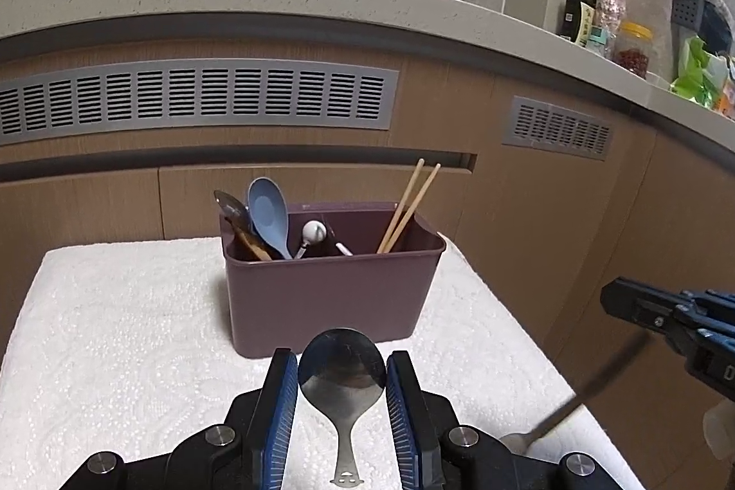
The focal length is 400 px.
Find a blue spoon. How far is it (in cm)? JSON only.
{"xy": [267, 211], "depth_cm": 34.3}
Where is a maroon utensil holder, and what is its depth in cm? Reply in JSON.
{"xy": [281, 303], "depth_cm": 31.3}
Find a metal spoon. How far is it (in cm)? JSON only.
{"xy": [343, 376], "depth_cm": 13.3}
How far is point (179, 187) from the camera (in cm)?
45.6
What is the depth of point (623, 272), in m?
0.69
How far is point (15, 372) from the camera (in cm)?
26.0
